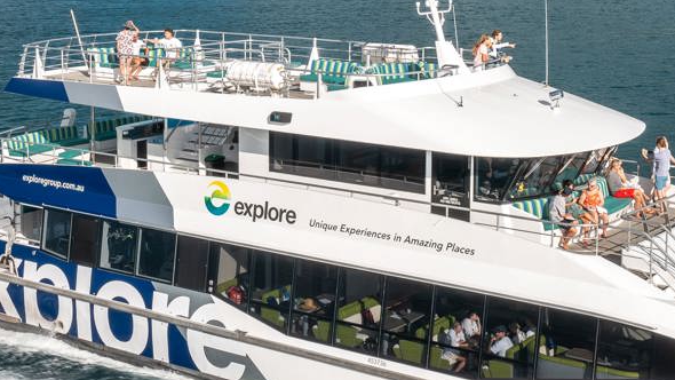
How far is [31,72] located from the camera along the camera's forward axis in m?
18.5

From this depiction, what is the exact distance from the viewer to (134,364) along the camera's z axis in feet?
55.0

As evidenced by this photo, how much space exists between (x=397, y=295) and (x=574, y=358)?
2.59m

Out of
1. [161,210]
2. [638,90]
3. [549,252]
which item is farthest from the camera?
[638,90]

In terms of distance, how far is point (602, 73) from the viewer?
3938 cm

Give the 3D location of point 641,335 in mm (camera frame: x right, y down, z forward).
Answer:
(3916, 1859, 12888)

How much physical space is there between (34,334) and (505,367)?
8672 millimetres

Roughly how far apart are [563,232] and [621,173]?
81.5 inches

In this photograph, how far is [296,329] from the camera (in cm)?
1509

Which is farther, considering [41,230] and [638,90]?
[638,90]

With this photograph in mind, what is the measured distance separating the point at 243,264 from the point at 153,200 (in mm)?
1874

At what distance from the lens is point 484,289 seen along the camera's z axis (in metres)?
13.4

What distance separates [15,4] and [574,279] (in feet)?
197

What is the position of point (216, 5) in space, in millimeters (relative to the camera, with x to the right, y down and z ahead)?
(-7918, -12101, 62777)

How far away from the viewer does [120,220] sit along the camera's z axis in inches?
639

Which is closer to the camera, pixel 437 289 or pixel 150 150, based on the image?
pixel 437 289

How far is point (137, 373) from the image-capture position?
16.6 m

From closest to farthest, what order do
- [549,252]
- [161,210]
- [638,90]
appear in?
[549,252] < [161,210] < [638,90]

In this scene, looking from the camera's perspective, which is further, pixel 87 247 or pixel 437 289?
pixel 87 247

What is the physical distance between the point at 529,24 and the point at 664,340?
41690 mm

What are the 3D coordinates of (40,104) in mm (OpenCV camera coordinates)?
(-10260, -2954, 33329)

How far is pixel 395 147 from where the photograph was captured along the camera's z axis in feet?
46.3

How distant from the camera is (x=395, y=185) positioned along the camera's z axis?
14.3 m
